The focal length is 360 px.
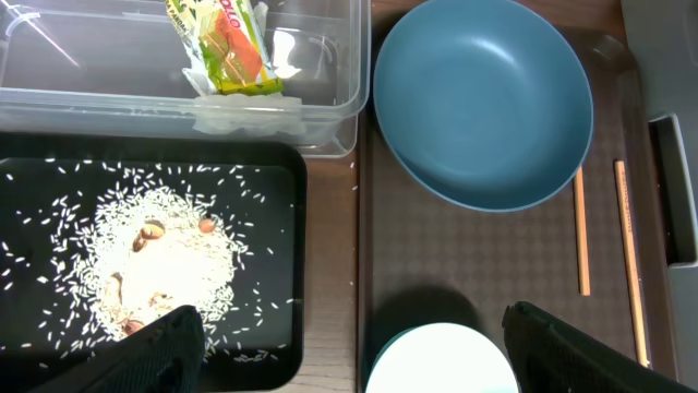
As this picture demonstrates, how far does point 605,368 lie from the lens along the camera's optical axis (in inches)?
2.38

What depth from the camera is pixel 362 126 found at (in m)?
0.34

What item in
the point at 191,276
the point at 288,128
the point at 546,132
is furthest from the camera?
the point at 546,132

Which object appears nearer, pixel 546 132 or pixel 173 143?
pixel 173 143

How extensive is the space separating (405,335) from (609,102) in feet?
1.09

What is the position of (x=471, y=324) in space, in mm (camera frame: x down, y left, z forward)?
(115, -108, 318)

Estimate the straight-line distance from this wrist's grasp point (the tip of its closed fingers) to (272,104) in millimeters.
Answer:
193

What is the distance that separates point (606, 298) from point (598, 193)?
103mm

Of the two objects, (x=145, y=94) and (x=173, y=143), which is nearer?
(x=173, y=143)

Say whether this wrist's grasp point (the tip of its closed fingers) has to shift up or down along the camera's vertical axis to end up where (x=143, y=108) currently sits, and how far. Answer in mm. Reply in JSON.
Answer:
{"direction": "up", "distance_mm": 90}

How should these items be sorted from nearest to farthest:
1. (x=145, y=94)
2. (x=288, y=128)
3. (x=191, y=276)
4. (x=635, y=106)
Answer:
(x=288, y=128)
(x=191, y=276)
(x=145, y=94)
(x=635, y=106)

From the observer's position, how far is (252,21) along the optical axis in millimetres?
257

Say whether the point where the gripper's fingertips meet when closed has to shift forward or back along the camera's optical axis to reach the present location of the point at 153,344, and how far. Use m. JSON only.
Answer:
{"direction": "back", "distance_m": 0.022}

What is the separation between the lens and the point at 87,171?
0.30 metres

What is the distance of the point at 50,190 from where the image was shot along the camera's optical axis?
293 millimetres

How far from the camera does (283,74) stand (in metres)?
0.33

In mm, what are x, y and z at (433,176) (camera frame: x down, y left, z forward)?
(-19, -76, 333)

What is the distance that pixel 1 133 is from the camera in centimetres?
27.1

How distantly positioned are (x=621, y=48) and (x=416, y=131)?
0.839 feet

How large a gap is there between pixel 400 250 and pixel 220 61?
215 millimetres

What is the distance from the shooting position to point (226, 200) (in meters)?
0.31

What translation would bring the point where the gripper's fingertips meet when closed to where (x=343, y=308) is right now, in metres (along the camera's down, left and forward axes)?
(0.063, 0.007, 0.213)

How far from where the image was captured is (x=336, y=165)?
12.95 inches

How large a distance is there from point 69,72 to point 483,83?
0.39 m

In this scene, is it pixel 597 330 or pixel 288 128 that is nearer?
pixel 288 128

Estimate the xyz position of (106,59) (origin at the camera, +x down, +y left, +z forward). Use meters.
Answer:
(-0.124, 0.223, 0.318)

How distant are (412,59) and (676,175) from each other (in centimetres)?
28.4
